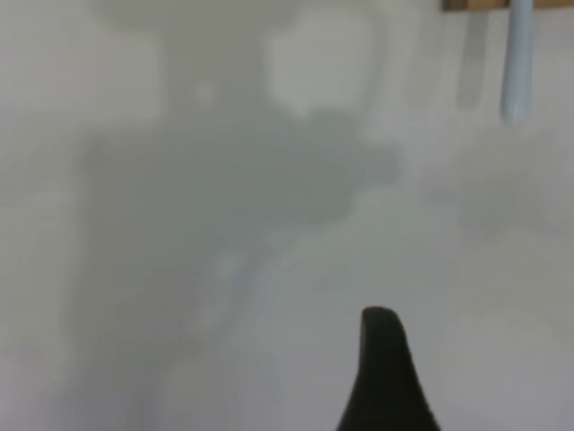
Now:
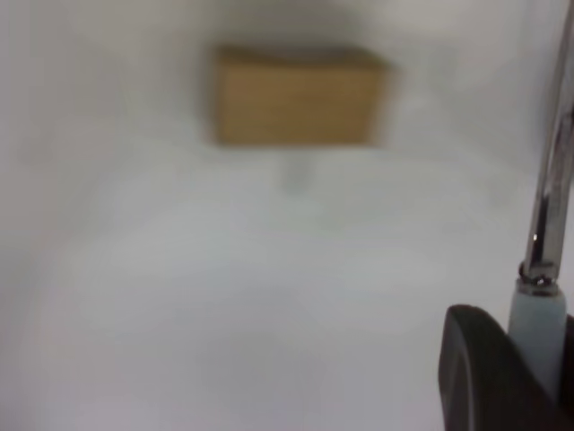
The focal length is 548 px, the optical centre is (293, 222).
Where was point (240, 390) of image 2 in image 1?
[449, 299]
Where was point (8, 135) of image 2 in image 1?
[284, 54]
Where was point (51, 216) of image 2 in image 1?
[307, 124]
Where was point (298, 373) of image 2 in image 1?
[500, 283]
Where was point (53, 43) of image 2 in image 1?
out of view
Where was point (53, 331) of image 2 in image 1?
[300, 233]
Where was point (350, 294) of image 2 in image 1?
[545, 196]
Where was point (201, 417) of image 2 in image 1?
[415, 329]
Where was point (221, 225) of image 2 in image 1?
[435, 129]
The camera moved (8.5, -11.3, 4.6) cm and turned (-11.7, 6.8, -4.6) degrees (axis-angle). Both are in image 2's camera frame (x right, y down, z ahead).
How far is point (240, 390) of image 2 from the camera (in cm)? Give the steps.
In image 1: (449, 299)
Lens distortion: small
Corrected for the turn = (449, 299) rotated by (11.7, -6.8, 4.6) degrees = (377, 195)
Disparity in y = 195 - 390 = -195 px
Pixels from centre = 195 - 222 = -27 px
Depth = (focal length × move down - pixels from centre × move ahead) / disparity = (548 × (-11.3) - (-27) × 4.6) / (-195) = (-6192.4 - (-124.2)) / (-195) = -6068.2 / (-195) = 31.1 cm
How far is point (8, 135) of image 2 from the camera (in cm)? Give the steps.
In image 1: (284, 54)
Lens distortion: small
Corrected for the turn = (284, 54) rotated by (11.7, -6.8, 4.6) degrees = (234, -84)
Disparity in x = 234 - 8 = 226 px
Pixels from centre = 234 - 293 = -59 px
Depth = (focal length × move right - pixels from centre × move ahead) / disparity = (548 × 8.5 - (-59) × 4.6) / 226 = (4658 - (-271.4)) / 226 = 4929.4 / 226 = 21.8 cm
